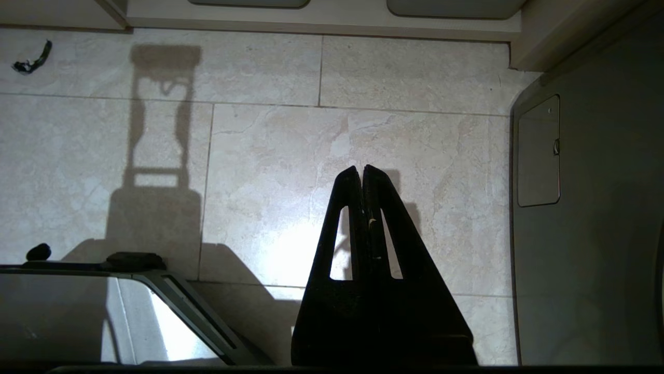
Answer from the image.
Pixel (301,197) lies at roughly fifty-seven centimetres from the camera.
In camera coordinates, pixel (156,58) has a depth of sixty-one centimetres.
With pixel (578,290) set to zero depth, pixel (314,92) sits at eighteen centimetres.
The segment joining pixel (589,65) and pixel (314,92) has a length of forty centimetres.
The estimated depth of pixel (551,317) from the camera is forty-six centimetres.
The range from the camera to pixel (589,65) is forty-one centimetres.
